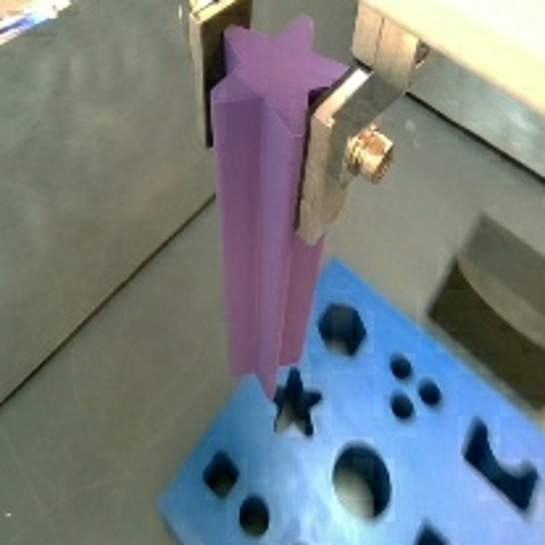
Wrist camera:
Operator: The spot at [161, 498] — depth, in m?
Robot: Close to 0.302 meters.
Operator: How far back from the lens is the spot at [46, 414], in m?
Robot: 0.372 meters.
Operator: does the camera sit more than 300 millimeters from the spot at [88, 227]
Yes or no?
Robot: Yes.
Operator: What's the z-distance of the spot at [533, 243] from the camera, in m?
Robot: Approximately 0.498 meters.
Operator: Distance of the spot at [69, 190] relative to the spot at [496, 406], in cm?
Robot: My estimate is 41.4 centimeters.
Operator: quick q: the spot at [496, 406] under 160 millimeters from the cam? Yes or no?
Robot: No.
